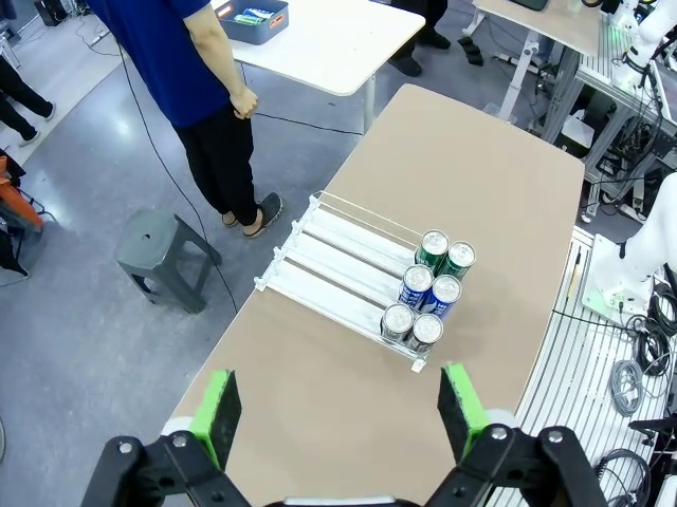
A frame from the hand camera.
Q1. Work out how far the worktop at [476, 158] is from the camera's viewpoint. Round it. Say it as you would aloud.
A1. ninety-three centimetres

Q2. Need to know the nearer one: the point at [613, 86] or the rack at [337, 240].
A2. the rack at [337, 240]

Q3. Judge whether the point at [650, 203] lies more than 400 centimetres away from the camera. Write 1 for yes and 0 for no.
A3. 0

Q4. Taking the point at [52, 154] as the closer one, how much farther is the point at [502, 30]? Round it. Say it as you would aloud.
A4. fifty-one centimetres

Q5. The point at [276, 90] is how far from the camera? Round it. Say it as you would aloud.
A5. two hundred thirty-two centimetres

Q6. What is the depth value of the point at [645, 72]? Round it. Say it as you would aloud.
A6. one hundred sixteen centimetres

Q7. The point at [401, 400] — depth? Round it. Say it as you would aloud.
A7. sixty-nine centimetres

